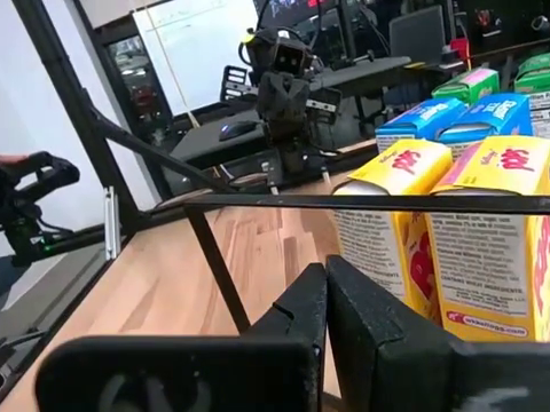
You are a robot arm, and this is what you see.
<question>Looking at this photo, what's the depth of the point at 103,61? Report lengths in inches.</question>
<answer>The depth is 141.9 inches.</answer>
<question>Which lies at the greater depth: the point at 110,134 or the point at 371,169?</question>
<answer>I'd go with the point at 110,134.</answer>
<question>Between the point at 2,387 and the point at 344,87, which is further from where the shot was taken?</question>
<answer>It's the point at 344,87.</answer>
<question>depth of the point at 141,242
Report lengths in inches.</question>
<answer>Somewhere near 29.2 inches.</answer>
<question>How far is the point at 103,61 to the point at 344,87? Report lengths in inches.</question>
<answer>approx 129.1 inches</answer>
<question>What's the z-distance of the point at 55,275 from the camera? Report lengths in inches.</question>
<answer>Roughly 29.3 inches.</answer>
